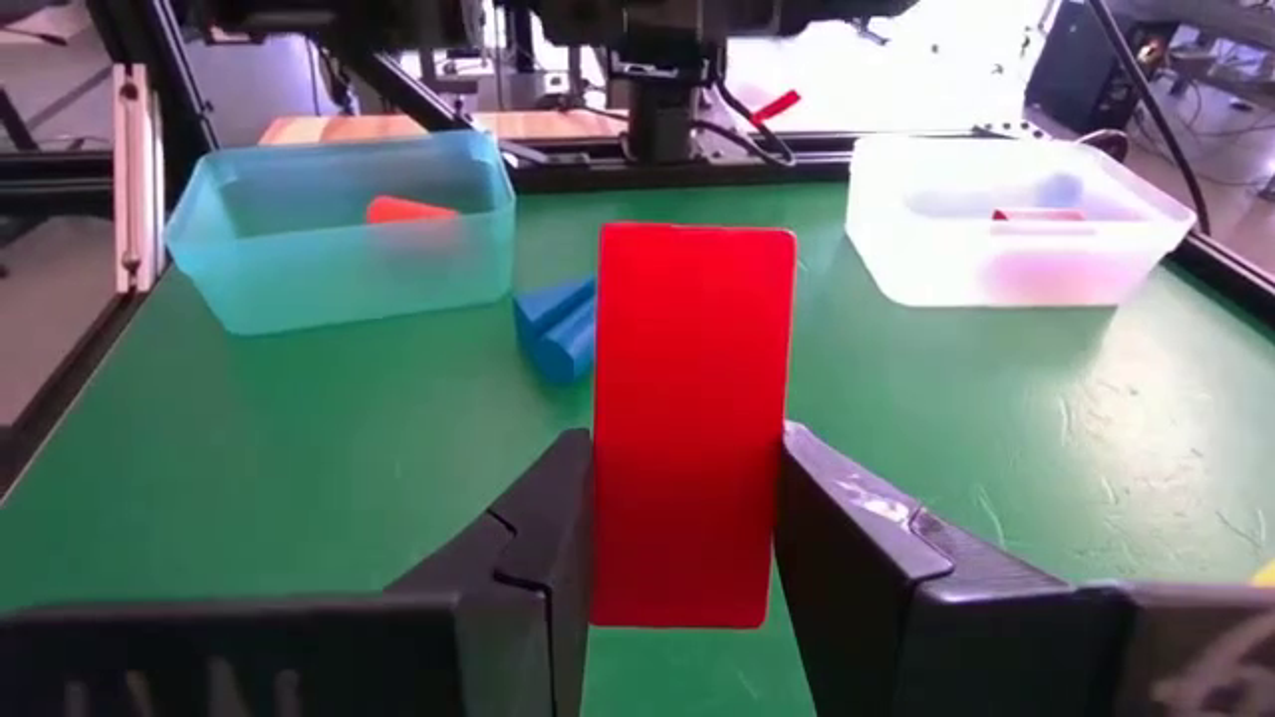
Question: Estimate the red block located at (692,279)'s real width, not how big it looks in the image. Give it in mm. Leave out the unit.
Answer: 27

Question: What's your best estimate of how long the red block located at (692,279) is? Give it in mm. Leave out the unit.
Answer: 60

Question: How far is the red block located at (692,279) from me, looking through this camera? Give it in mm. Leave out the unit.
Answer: 91

